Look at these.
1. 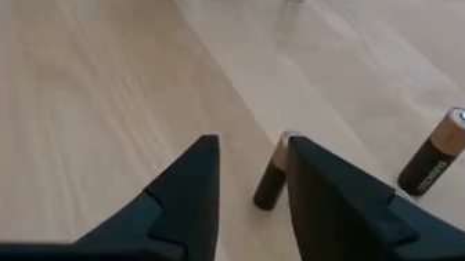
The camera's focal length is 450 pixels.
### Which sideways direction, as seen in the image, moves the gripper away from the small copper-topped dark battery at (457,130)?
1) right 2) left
2) left

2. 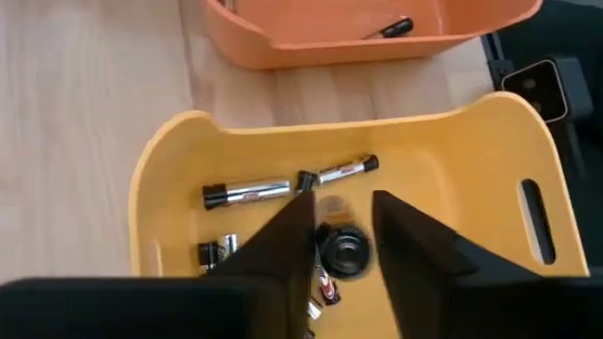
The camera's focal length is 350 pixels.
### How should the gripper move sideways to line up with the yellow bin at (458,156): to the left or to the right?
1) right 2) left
1) right

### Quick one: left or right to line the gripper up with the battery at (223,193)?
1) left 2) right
1) left

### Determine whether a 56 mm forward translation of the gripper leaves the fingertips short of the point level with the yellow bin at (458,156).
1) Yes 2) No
1) Yes

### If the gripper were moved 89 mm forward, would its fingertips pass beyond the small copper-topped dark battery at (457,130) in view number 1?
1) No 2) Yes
2) Yes

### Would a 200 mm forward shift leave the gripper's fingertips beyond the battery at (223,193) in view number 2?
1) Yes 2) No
1) Yes

